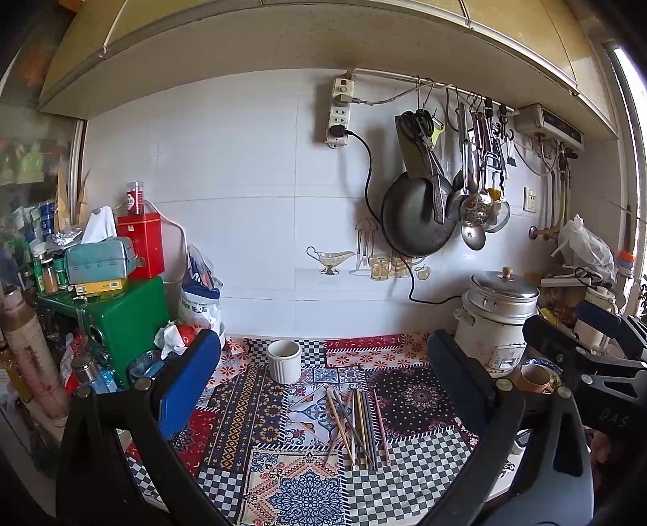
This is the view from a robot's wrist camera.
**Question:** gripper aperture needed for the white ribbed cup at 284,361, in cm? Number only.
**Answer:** 8.3

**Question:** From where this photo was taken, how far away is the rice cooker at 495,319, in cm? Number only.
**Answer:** 50.9

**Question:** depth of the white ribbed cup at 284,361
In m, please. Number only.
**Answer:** 0.565

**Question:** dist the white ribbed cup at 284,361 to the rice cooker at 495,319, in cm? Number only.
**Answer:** 54.2

